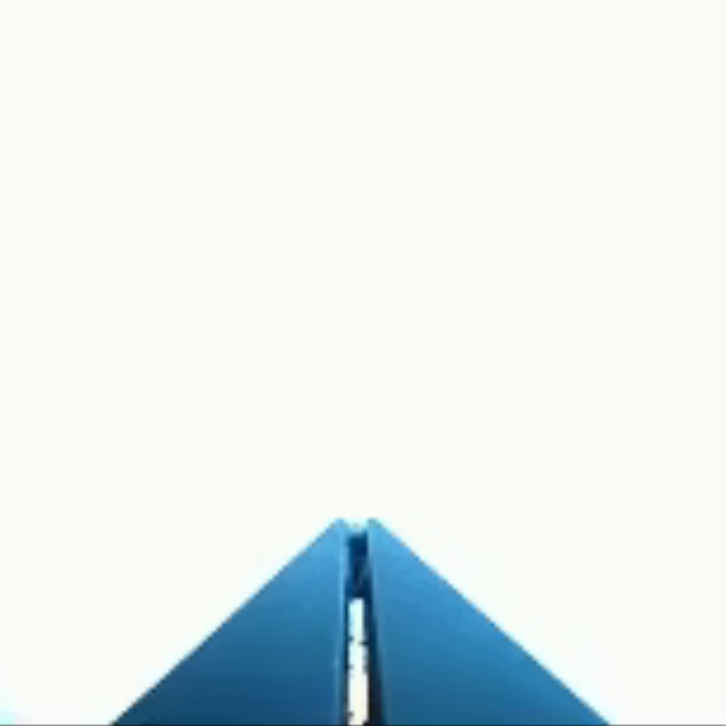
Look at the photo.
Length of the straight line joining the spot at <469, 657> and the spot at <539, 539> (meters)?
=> I'd say 0.308 m.
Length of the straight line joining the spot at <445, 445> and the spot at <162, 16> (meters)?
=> I'd say 0.201 m.
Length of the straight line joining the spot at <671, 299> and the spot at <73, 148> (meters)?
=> I'd say 0.242 m.
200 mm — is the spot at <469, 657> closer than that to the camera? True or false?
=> True
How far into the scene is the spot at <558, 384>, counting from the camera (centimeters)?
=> Roughly 40.3 cm.
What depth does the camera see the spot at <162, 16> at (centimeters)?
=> 42.3 cm, roughly.
